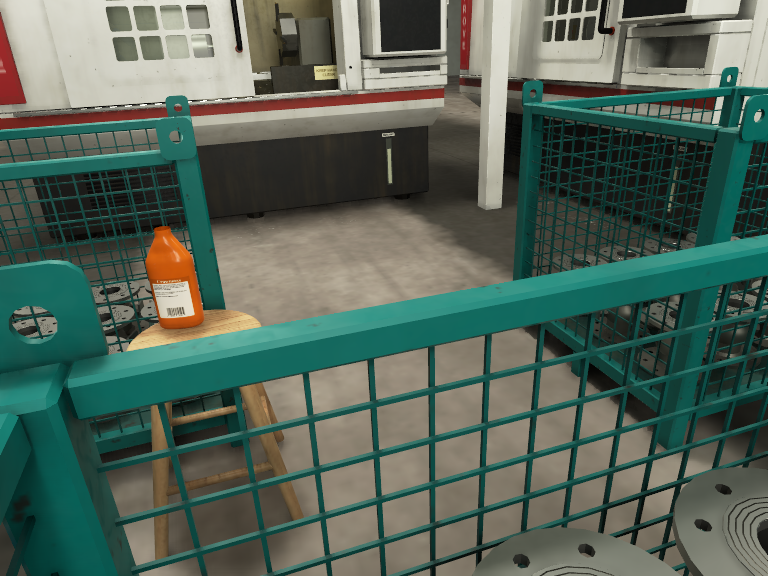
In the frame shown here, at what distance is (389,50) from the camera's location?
3.114 meters

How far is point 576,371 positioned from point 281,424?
153.8 centimetres

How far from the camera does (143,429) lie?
140.6cm

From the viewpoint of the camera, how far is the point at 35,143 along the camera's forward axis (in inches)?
114.22

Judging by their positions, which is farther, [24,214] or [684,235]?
[24,214]

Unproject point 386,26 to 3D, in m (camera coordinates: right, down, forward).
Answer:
(0.014, -1.500, 3.059)

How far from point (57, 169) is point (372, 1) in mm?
2401

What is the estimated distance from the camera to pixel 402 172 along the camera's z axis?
3.797m

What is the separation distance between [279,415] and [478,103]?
3.717m

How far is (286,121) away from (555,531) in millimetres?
3139

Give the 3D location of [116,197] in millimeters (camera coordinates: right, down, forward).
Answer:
(-1642, -555, 3272)

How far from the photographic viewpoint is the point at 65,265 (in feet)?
1.115

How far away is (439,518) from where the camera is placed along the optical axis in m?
1.261

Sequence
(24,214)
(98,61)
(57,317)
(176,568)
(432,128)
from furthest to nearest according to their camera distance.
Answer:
1. (432,128)
2. (24,214)
3. (98,61)
4. (176,568)
5. (57,317)

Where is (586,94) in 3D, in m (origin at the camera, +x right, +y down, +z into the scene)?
(1.171, -1.119, 3.084)

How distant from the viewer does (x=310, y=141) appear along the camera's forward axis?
351.4 cm

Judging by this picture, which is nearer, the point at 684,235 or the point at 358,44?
the point at 684,235

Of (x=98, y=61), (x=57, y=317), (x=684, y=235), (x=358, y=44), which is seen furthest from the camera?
(x=358, y=44)

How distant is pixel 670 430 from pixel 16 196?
5.177m

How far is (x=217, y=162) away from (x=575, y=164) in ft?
7.727

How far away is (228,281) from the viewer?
264.8 centimetres

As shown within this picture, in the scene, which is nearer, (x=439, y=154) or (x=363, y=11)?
(x=363, y=11)

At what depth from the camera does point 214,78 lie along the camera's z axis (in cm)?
298.2
